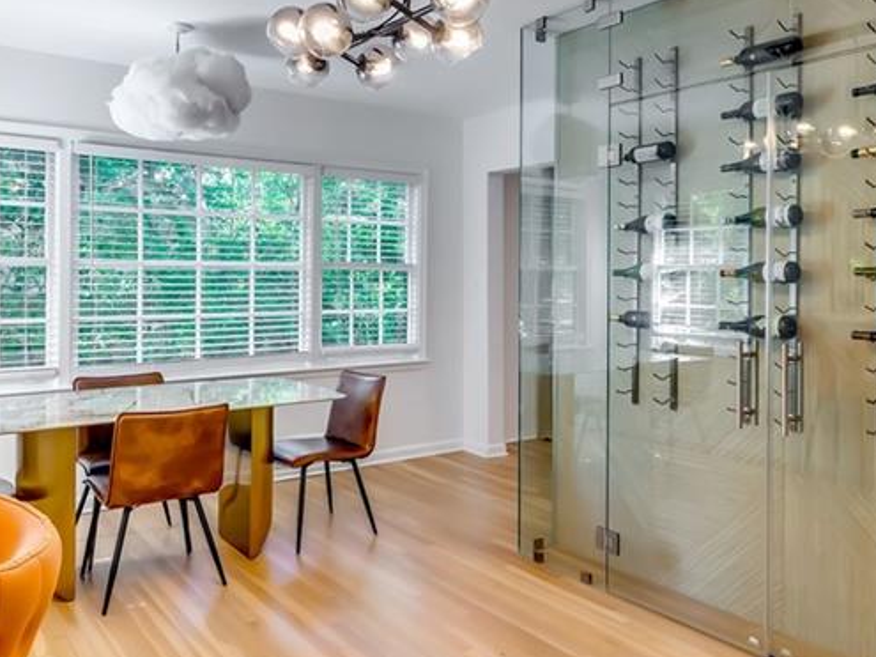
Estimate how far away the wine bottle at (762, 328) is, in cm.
299.3
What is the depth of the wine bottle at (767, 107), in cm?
297.9
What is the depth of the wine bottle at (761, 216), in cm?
293.9
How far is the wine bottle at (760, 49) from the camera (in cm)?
293.6
